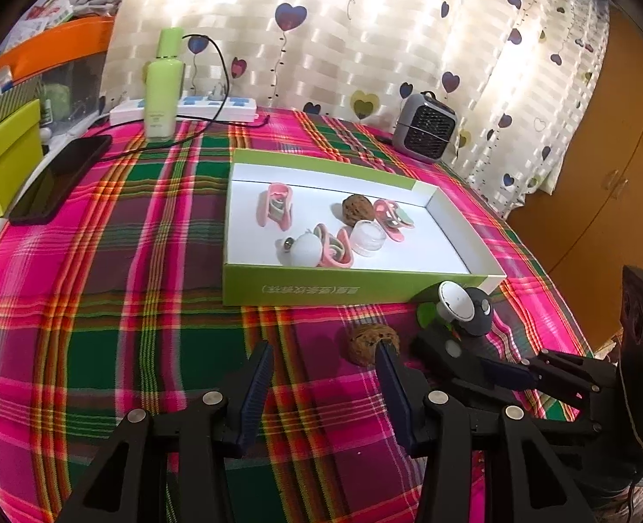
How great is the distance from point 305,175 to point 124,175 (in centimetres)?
19.1

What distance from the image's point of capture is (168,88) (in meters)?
0.230

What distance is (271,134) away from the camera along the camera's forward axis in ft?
1.173

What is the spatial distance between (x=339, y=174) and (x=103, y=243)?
8.91 inches

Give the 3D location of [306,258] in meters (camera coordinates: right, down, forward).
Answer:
(-0.010, -0.002, 0.173)

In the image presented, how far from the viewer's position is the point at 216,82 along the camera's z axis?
17.28 inches

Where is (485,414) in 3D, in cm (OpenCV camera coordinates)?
(5.2, 4.7, 6.2)

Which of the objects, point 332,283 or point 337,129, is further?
point 337,129

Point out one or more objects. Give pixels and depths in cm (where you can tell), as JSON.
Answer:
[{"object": "loose walnut", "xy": [362, 344], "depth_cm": 13.8}, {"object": "power strip", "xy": [185, 107], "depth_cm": 32.4}, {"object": "grey small heater", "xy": [425, 127], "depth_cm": 43.6}, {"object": "phone", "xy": [60, 179]}, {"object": "green bottle", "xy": [164, 84], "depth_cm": 22.2}, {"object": "green-walled box", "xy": [358, 287], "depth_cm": 16.1}]

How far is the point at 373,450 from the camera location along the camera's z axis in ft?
0.368

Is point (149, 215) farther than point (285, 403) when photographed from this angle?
Yes

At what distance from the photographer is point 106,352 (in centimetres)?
10.4

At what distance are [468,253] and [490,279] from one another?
6.1 cm

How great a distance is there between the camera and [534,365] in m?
0.126

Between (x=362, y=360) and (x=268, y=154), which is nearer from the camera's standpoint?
(x=362, y=360)

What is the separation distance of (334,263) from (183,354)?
108 millimetres

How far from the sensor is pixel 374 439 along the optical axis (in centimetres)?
11.7

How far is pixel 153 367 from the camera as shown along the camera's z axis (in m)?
0.110
